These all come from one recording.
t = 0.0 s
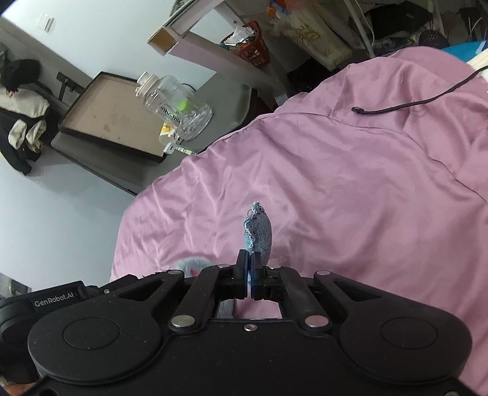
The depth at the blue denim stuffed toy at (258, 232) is 152 millimetres.
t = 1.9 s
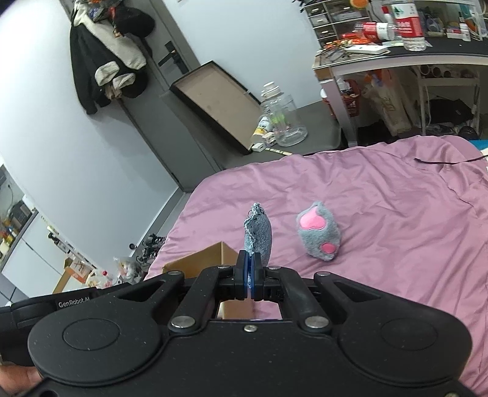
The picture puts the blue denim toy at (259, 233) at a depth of 153 millimetres.
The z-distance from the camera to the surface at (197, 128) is 808 millimetres.
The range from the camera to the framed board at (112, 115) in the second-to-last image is 671 millimetres.
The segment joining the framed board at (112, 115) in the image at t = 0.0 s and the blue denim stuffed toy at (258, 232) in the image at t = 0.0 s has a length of 793 millimetres.
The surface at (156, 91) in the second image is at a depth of 1214 millimetres.
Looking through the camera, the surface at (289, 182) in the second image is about 574 millimetres away.
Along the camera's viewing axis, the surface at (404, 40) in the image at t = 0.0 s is 432 millimetres out.
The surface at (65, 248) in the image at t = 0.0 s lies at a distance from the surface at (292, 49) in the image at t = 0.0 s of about 1620 millimetres.
